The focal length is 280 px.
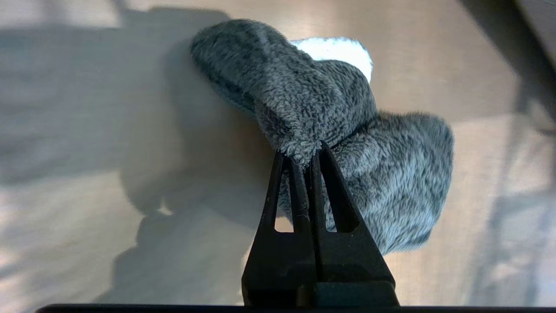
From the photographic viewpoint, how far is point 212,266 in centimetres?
19.0

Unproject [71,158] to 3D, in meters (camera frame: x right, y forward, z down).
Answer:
(-0.106, 0.144, 0.000)

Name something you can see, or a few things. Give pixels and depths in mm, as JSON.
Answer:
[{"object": "cloth", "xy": [347, 143], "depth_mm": 158}]

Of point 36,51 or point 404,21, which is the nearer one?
point 36,51

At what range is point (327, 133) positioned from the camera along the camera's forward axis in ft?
0.466

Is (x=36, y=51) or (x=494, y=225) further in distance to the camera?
(x=494, y=225)

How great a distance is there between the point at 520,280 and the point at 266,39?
0.418 metres

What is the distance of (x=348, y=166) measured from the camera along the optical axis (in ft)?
0.503

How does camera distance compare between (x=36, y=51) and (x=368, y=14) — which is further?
(x=368, y=14)

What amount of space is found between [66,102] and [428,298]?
343mm

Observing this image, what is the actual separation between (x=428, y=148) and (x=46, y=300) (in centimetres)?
24.2

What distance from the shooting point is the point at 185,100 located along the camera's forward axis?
0.155m

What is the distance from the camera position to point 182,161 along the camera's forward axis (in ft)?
0.535

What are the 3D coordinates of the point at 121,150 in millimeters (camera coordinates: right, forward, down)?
(-84, 151, -5)

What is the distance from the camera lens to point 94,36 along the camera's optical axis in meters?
0.133

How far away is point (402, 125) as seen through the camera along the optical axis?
0.582ft

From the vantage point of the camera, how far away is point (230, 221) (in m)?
0.184

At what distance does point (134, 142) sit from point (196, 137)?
0.032 meters
